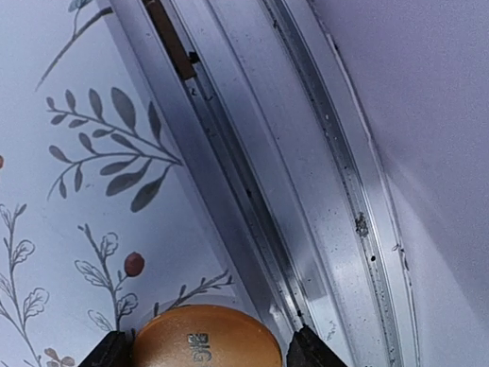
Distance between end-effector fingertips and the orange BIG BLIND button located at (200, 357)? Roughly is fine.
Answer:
Around 1 cm
